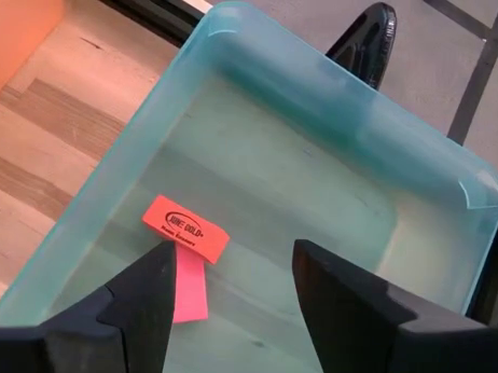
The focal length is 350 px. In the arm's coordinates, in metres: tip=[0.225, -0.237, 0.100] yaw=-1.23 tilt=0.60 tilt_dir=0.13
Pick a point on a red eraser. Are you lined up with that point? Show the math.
Red eraser: at (185, 229)
Where the gripper would land if lowered straight down: (199, 264)
Offset right in the picture ≈ -0.009 m
Offset up in the picture ≈ 0.020 m
Picture right, in the arm's axes = (cos(yaw), sin(yaw)) = (cos(-1.23), sin(-1.23)) = (0.334, -0.942)
Picture up, in the arm's axes = (-sin(yaw), cos(yaw)) = (0.942, 0.334)
Move = offset right * picture right + offset up * picture up = -0.009 * (0.334, -0.942) + 0.020 * (0.942, 0.334) = (0.016, 0.015) m
Target = tip + move = (0.225, -0.237) + (0.016, 0.015) = (0.241, -0.222) m
Distance to move = sqrt(0.016^2 + 0.015^2) = 0.022 m
Lined up (within 0.02 m)? 0.022 >= 0.02, so no
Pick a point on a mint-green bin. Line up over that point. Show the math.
Mint-green bin: at (318, 205)
Where the gripper would land if lowered straight down: (199, 264)
Offset right in the picture ≈ 0.082 m
Offset up in the picture ≈ 0.040 m
Picture right, in the arm's axes = (cos(yaw), sin(yaw)) = (cos(-1.23), sin(-1.23)) = (0.334, -0.942)
Picture up, in the arm's axes = (-sin(yaw), cos(yaw)) = (0.942, 0.334)
Move = offset right * picture right + offset up * picture up = 0.082 * (0.334, -0.942) + 0.040 * (0.942, 0.334) = (0.065, -0.064) m
Target = tip + move = (0.225, -0.237) + (0.065, -0.064) = (0.290, -0.301) m
Distance to move = sqrt(0.065^2 + (-0.064)^2) = 0.091 m
Lined up to begin with (within 0.02 m)? 0.091 >= 0.02, so no
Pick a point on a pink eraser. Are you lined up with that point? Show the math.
Pink eraser: at (191, 293)
Where the gripper would land if lowered straight down: (199, 264)
Offset right in the picture ≈ -0.005 m
Offset up in the picture ≈ -0.017 m
Picture right, in the arm's axes = (cos(yaw), sin(yaw)) = (cos(-1.23), sin(-1.23)) = (0.334, -0.942)
Picture up, in the arm's axes = (-sin(yaw), cos(yaw)) = (0.942, 0.334)
Move = offset right * picture right + offset up * picture up = -0.005 * (0.334, -0.942) + (-0.017) * (0.942, 0.334) = (-0.018, -0.001) m
Target = tip + move = (0.225, -0.237) + (-0.018, -0.001) = (0.207, -0.238) m
Distance to move = sqrt((-0.018)^2 + (-0.001)^2) = 0.018 m
Lined up (within 0.02 m)? 0.018 < 0.02, so yes
